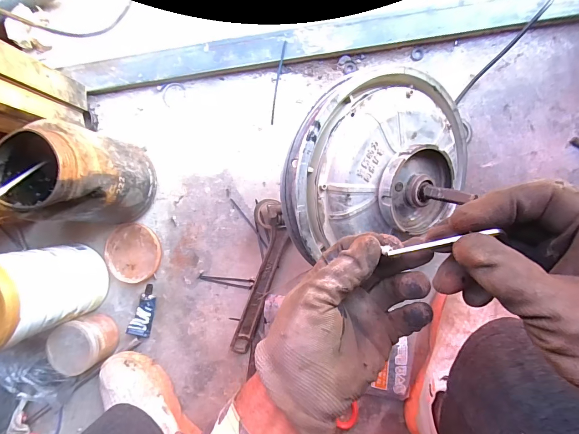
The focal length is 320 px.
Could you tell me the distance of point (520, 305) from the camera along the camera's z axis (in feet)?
0.549

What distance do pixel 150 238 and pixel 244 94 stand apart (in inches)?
11.24

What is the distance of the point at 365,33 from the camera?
1.542 feet

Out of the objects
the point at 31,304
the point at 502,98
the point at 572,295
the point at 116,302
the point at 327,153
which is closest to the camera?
the point at 572,295

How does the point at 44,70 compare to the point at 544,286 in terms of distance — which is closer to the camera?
the point at 544,286

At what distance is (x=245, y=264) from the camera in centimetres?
52.8

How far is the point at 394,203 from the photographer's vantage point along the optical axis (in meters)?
0.350

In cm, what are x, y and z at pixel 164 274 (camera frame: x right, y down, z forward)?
(-21.4, 9.9, 54.6)

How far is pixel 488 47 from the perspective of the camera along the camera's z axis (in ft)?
1.521

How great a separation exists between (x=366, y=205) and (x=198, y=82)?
0.361 meters

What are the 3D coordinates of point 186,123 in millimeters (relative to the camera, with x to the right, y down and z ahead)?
(-172, -156, 531)

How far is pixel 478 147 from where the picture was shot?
18.68 inches

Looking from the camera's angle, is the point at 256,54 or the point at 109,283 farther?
the point at 109,283

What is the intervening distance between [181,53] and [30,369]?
23.43 inches

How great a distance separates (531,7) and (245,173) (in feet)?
1.534

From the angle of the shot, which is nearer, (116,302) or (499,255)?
(499,255)

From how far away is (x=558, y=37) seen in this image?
17.78 inches

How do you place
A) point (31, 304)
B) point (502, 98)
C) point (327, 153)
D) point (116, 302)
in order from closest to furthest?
point (327, 153)
point (31, 304)
point (502, 98)
point (116, 302)

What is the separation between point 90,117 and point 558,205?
626 mm

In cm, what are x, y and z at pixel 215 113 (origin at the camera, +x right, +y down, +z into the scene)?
(-12.2, -17.1, 52.6)

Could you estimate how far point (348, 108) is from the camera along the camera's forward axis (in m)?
0.332

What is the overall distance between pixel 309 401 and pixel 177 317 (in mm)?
392

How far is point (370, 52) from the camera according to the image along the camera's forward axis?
1.587ft
